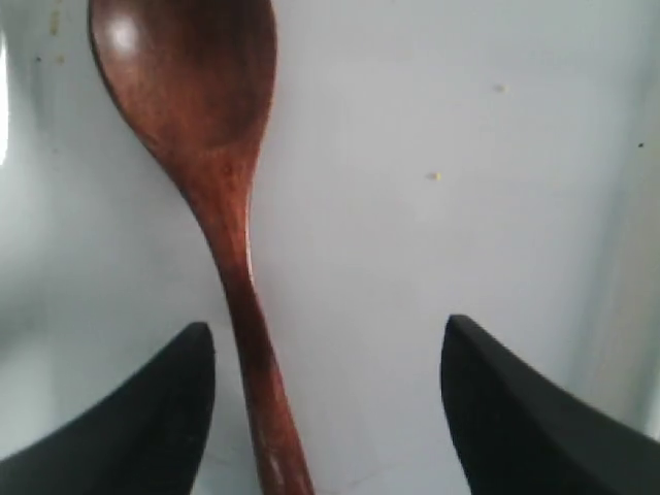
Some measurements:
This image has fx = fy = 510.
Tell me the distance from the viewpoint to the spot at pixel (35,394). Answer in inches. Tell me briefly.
6.1 inches from the camera.

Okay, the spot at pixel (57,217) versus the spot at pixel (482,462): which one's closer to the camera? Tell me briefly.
Pretty sure it's the spot at pixel (482,462).

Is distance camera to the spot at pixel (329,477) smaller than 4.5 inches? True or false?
false

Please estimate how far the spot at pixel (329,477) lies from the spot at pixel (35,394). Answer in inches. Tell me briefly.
Just about 3.7 inches.

